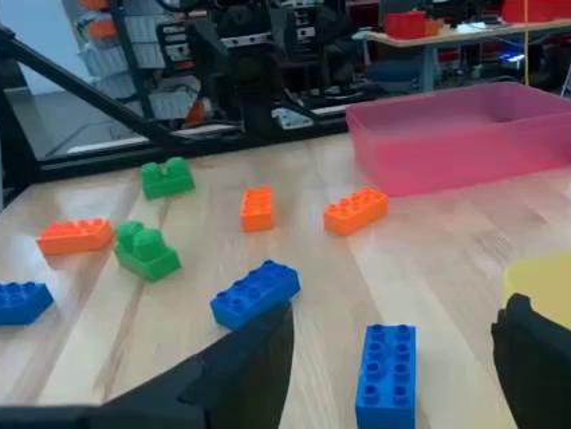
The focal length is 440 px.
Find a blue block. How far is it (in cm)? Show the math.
Position in the image: (386, 400)
Endpoints: (359, 376), (415, 378)
Size in pixels = √((415 − 359)² + (378 − 376)²) = 56 px
Actual size ≈ 3.1 cm
Distance = focal length × actual size / size in pixels = 440 × 3.1 / 56 = 24.4 cm
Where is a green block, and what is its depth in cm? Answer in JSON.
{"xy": [148, 256], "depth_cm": 37.3}
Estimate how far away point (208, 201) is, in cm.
51.5
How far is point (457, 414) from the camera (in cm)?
23.6
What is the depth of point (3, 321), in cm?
34.1
